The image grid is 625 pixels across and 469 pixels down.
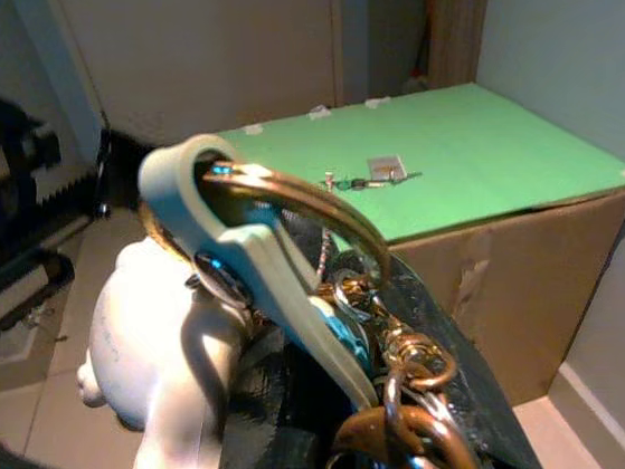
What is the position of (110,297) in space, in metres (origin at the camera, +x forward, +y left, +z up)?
(0.083, 0.037, -0.012)

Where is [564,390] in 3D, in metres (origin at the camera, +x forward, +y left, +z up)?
(0.846, -0.466, -0.289)

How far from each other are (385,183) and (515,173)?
7.43 inches

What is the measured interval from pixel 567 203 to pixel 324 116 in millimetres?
500

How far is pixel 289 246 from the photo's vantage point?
0.067 m

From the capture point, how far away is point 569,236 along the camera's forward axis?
0.612 metres

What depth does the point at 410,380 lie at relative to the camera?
0.061 m

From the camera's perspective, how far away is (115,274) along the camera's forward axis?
8.6cm

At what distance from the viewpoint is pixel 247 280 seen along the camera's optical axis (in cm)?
6.5

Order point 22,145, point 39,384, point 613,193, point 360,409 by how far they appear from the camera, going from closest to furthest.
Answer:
1. point 360,409
2. point 22,145
3. point 613,193
4. point 39,384

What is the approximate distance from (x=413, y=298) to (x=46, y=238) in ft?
0.305

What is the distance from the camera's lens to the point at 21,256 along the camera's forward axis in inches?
4.40

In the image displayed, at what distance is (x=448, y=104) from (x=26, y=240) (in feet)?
2.967

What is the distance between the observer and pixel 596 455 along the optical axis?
0.794 metres

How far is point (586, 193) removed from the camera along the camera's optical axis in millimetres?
596

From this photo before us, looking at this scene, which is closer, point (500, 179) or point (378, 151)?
point (500, 179)

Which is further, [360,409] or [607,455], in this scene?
[607,455]

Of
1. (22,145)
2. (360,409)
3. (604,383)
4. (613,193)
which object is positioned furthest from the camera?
(604,383)

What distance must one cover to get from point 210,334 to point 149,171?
28 millimetres

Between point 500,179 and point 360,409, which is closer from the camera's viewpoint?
point 360,409

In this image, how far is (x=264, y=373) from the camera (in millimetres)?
70

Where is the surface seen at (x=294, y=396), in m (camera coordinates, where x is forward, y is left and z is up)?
(0.065, 0.003, -0.023)

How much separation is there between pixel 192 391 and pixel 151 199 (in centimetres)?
3.0
